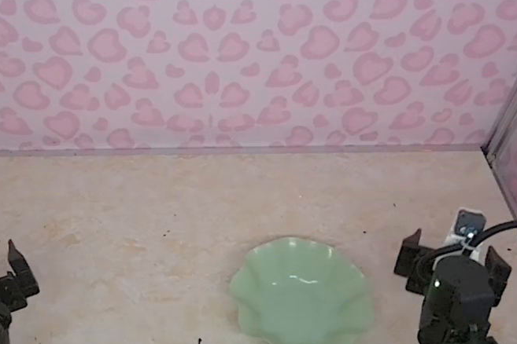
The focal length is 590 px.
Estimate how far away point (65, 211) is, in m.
1.137
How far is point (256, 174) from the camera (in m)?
1.204
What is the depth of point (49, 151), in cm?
126.0
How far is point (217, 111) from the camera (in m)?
1.197
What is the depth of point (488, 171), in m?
1.215
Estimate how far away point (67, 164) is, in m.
1.227
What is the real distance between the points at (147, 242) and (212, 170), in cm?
22.9
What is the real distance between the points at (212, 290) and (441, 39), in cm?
61.9
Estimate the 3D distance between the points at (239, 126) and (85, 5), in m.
0.400
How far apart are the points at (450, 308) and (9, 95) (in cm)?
87.6
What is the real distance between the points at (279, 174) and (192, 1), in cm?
38.8
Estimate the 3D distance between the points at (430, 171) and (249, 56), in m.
0.452
